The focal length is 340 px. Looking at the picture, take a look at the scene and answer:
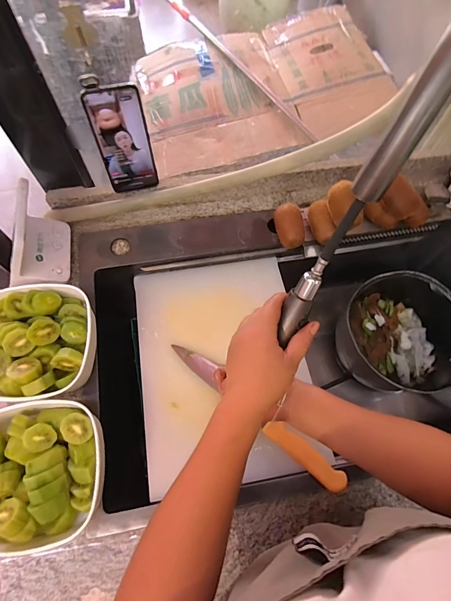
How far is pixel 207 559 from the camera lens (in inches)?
11.56

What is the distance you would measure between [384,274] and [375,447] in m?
0.386

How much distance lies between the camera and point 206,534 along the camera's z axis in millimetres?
297

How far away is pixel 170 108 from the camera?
1.051 m

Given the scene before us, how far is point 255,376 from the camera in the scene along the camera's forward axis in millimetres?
332

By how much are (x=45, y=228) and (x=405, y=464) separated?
596 mm

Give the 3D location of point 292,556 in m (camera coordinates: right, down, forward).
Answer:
(0.055, 0.209, 0.279)

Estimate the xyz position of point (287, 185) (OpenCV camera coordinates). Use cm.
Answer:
(11.5, -21.3, 63.2)

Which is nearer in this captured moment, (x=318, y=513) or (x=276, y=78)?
(x=318, y=513)

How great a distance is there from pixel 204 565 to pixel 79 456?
22.3 cm

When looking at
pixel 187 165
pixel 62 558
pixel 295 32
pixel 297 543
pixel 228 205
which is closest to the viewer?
pixel 297 543

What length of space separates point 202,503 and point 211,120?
1002 mm

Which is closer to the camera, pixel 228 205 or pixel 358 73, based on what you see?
pixel 228 205

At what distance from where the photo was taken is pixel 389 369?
70.4 centimetres

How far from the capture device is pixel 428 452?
1.201 ft

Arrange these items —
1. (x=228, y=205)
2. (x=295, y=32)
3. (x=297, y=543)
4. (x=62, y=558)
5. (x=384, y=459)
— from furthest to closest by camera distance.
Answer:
(x=295, y=32) → (x=228, y=205) → (x=62, y=558) → (x=384, y=459) → (x=297, y=543)

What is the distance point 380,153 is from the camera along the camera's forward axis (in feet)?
0.890

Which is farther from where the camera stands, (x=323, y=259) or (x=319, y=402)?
(x=319, y=402)

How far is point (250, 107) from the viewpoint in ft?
3.345

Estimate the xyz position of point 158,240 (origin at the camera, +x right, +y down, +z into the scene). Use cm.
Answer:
(-11.8, -10.7, 60.5)

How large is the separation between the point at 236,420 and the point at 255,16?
246.2 centimetres

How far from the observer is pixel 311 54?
1.068 m

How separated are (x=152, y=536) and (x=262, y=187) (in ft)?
1.802
